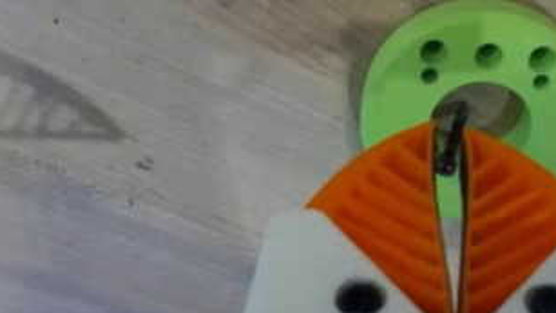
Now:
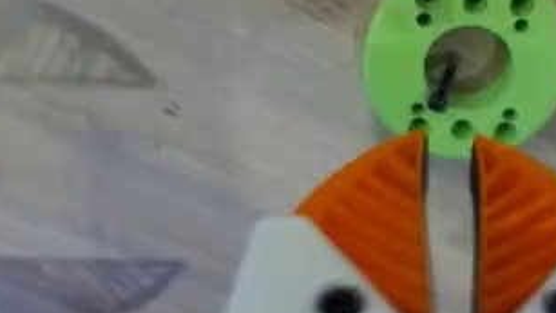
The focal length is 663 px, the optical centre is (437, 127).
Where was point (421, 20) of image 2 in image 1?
[426, 76]
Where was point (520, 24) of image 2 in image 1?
[540, 80]
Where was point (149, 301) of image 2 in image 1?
out of view
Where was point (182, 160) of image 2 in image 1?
[159, 215]
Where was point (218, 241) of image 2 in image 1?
[203, 296]
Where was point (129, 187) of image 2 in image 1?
[103, 243]
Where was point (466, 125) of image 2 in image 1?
hidden
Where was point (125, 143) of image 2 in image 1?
[96, 199]
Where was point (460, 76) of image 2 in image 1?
[470, 126]
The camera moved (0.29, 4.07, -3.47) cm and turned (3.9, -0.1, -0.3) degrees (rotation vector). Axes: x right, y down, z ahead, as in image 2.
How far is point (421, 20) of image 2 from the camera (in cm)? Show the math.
Same point in image 1: (426, 76)
Lens distortion: small
Without the rotation = (426, 76) rotated by (-3.9, 0.1, 0.3) degrees = (427, 121)
Shift in y = 121 − 20 = 101 px
Pixels from centre = 121 − 127 = -6 px
Depth = (focal length × move down − pixels from centre × move ahead) ÷ shift = (663 × 4.07 − (-6) × (-3.47)) ÷ 101 = (2698.41 − 20.82) ÷ 101 = 2677.59 ÷ 101 = 26.5 cm
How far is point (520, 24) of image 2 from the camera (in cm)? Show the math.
Same point in image 1: (540, 80)
Lens distortion: small
Without the rotation = (540, 80) rotated by (-3.9, 0.1, 0.3) degrees = (541, 126)
Shift in y = 126 − 24 = 102 px
Pixels from centre = 126 − 127 = -1 px
Depth = (focal length × move down − pixels from centre × move ahead) ÷ shift = (663 × 4.07 − (-1) × (-3.47)) ÷ 102 = (2698.41 − 3.47) ÷ 102 = 2694.94 ÷ 102 = 26.4 cm
